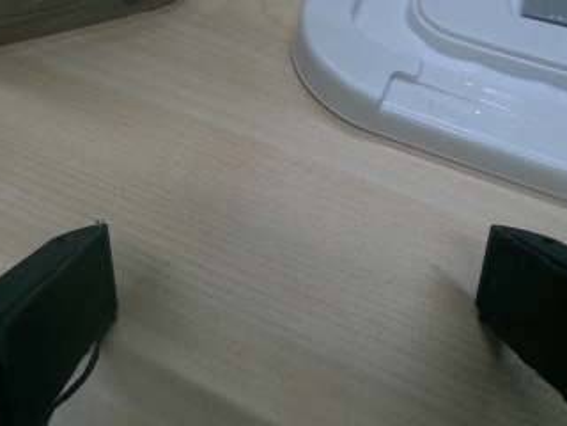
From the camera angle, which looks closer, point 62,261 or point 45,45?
point 62,261

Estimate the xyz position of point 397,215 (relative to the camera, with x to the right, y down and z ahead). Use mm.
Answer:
(33, 1, 113)

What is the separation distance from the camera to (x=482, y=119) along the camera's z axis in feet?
0.39

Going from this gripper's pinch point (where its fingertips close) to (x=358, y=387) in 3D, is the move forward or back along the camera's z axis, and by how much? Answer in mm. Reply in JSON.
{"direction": "back", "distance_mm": 21}

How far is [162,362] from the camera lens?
0.09m

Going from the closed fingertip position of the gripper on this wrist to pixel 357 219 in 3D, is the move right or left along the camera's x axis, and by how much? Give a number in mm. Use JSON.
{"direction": "right", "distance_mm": 19}

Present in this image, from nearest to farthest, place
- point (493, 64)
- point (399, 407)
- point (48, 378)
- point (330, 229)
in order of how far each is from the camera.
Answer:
point (48, 378)
point (399, 407)
point (330, 229)
point (493, 64)

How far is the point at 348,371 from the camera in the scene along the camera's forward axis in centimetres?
9.3

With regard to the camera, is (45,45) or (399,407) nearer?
(399,407)

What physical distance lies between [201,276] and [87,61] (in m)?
0.09

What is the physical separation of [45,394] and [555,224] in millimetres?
131

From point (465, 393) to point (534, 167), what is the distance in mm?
66

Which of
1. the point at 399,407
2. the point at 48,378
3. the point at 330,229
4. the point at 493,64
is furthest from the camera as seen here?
the point at 493,64

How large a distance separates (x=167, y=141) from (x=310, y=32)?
6.0 centimetres

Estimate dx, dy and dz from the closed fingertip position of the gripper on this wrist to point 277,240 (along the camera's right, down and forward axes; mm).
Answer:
(-4, 1, -5)

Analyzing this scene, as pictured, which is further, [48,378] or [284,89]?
[284,89]

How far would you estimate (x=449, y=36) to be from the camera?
0.434 feet

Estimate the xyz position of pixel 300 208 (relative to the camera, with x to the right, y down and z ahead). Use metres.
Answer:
(0.005, -0.001, 0.113)

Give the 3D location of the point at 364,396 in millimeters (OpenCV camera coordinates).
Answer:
(19, 43, 91)

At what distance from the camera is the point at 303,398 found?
3.54 inches

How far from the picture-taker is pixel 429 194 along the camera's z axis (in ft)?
0.38

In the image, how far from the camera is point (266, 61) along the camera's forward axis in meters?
0.14

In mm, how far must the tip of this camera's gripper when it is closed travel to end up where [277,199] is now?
11

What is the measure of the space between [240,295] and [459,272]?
5.9 cm

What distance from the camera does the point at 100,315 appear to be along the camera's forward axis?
0.07 metres

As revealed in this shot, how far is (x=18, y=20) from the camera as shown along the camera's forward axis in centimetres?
13.4

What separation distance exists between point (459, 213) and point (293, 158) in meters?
0.05
